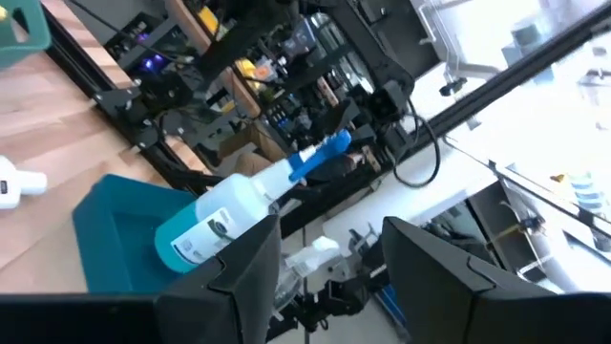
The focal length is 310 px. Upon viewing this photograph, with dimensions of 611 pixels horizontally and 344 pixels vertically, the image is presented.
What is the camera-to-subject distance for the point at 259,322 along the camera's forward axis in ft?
0.247

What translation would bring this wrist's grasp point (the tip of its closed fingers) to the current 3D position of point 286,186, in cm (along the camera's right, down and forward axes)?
(-3.8, -0.3, 30.6)

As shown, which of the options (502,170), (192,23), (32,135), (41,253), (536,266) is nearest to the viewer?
(41,253)

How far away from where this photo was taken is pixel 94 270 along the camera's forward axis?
0.358 metres

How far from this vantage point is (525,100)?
10.592 feet

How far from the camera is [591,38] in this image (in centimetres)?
54.1

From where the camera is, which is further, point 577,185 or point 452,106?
point 577,185

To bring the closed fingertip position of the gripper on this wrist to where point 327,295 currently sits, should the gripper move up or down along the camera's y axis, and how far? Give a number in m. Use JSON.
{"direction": "down", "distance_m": 0.279}

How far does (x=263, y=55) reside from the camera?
2430 mm

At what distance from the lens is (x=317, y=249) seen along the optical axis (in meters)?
0.387

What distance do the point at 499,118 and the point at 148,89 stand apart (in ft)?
13.096

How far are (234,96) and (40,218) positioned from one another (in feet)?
5.220

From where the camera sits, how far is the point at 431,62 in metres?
4.662

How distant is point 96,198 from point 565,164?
3682mm

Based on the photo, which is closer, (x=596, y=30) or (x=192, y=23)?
(x=596, y=30)

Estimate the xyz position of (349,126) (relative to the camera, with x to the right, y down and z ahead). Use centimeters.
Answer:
(6.7, -7.6, 48.9)

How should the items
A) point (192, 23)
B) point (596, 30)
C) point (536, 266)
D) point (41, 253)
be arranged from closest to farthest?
1. point (41, 253)
2. point (596, 30)
3. point (192, 23)
4. point (536, 266)

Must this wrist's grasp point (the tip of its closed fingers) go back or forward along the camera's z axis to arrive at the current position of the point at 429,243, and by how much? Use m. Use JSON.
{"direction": "back", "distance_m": 0.028}

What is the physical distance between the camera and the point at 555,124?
9.651ft

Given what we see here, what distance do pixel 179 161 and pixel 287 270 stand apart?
0.394 meters

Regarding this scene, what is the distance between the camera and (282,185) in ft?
1.359

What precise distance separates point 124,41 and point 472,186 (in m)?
4.267

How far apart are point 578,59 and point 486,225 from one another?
2.785 meters

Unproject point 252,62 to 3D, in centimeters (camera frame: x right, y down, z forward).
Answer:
(-40.6, -82.9, 227.9)

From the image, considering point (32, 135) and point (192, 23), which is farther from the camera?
point (192, 23)

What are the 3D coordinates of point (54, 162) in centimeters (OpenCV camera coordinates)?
(-34.9, -1.7, 42.2)

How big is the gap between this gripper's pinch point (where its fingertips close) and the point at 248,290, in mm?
50
